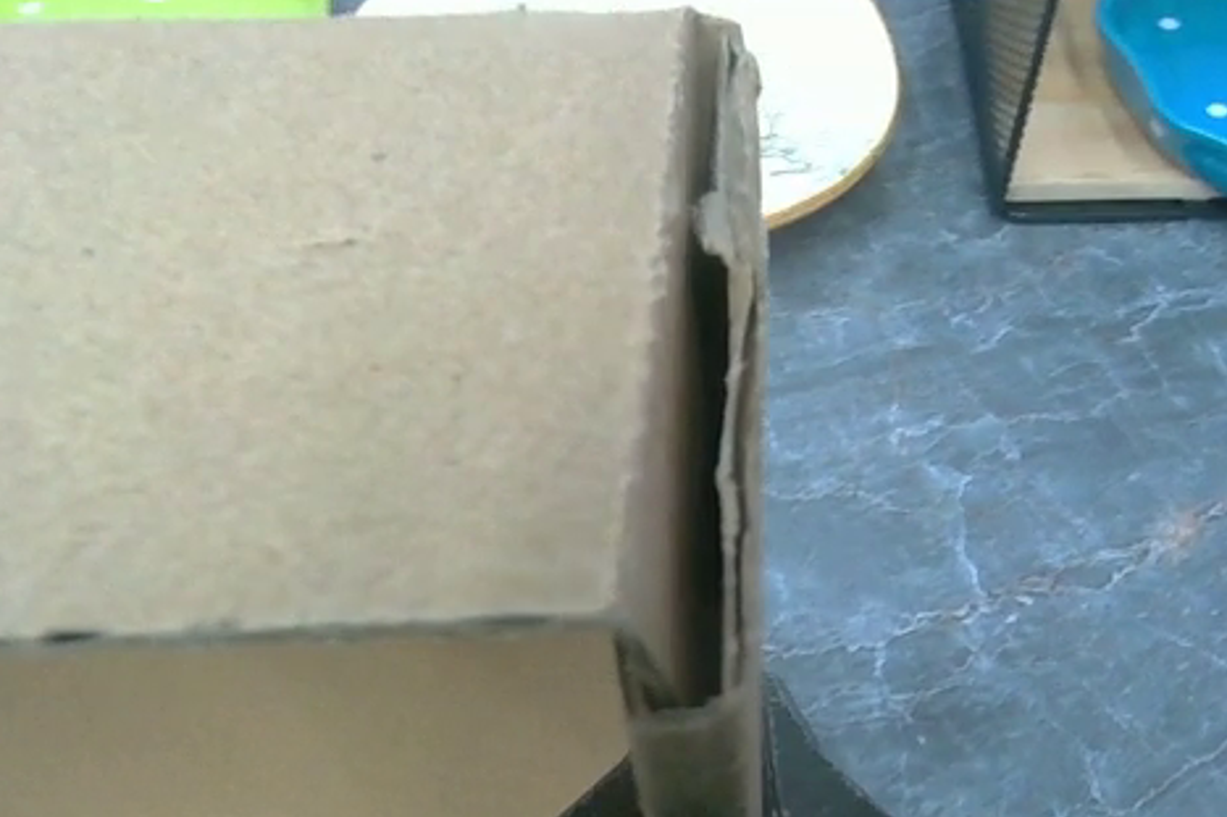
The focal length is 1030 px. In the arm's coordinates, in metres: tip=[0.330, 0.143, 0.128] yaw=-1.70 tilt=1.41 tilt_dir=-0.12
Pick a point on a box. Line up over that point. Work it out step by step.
Box: pixel (337, 340)
Going straight down, the gripper lands at: (730, 695)
Error right in the image ~ -0.022 m
Error up in the image ~ -0.013 m, after correcting for the viewing angle (in raw pixels, the point is above the landing spot)
Image right, in the arm's axes = (cos(yaw), sin(yaw)) = (cos(-1.70), sin(-1.70)) = (-0.129, -0.992)
Image up, in the arm's axes = (-sin(yaw), cos(yaw)) = (0.992, -0.129)
Move = error right * image right + error up * image up = -0.022 * (-0.129, -0.992) + (-0.013) * (0.992, -0.129) = (-0.010, 0.024) m
Goal = tip + move = (0.330, 0.143) + (-0.010, 0.024) = (0.320, 0.167) m
Length of the move = sqrt((-0.010)**2 + 0.024**2) = 0.026 m
Lined up to begin with (within 0.02 m)? 0.026 >= 0.02, so no
